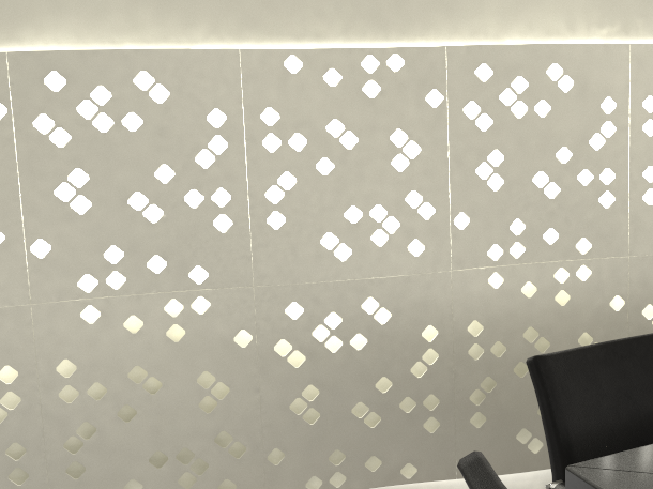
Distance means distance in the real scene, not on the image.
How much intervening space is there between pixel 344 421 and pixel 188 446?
46 centimetres

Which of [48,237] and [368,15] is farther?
[368,15]

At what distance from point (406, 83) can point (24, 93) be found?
1.04 meters

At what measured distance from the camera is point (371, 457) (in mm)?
2877

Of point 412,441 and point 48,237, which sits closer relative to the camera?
point 48,237

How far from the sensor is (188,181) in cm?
261

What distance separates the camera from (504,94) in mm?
2873

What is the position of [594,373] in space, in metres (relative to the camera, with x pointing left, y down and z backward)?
(-0.50, 0.24, -1.74)

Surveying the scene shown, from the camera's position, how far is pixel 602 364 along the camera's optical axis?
5.78 ft

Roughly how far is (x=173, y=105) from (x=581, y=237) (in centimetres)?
130

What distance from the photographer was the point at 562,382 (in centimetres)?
168

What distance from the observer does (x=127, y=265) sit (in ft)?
8.55

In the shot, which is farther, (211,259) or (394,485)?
(394,485)

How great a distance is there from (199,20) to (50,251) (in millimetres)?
743

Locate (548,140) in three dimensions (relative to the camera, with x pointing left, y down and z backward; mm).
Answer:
(-667, -311, -2851)

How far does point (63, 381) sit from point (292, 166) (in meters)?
0.86

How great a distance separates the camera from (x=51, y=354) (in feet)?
8.42

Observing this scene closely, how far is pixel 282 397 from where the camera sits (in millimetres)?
2729

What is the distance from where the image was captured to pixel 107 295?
261cm

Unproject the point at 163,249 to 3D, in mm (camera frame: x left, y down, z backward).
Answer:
(447, 16, -2622)

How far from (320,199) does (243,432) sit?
703 millimetres
